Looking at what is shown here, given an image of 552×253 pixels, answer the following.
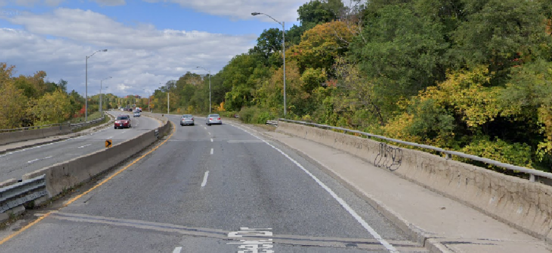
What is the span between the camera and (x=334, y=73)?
144 ft

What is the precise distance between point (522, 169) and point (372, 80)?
25.3 m

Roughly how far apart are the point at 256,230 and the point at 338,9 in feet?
201

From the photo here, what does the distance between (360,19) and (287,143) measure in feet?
90.4

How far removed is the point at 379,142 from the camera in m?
16.3

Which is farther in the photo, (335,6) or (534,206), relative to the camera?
(335,6)

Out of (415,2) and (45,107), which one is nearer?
(415,2)

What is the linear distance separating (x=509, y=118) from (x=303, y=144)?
1066 centimetres

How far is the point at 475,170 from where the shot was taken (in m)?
8.89

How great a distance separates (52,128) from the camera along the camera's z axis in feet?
129

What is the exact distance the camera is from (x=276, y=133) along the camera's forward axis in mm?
37614

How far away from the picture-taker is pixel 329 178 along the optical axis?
46.0ft

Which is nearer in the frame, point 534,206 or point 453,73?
point 534,206

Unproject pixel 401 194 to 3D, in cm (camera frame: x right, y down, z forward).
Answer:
(303, 165, 1049)

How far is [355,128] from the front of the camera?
34373 mm

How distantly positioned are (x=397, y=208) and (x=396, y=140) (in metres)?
5.23

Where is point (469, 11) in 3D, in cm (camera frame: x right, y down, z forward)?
(1105, -656, 2491)

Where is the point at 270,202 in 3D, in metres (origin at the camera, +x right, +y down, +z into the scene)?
(-0.13, 1.82, 10.36)

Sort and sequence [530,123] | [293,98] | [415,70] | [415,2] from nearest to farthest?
[530,123], [415,70], [415,2], [293,98]

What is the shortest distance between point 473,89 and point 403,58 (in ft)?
15.3

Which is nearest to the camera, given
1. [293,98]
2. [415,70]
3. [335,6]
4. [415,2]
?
[415,70]

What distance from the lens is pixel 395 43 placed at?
25992 millimetres

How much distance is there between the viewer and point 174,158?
65.2 ft
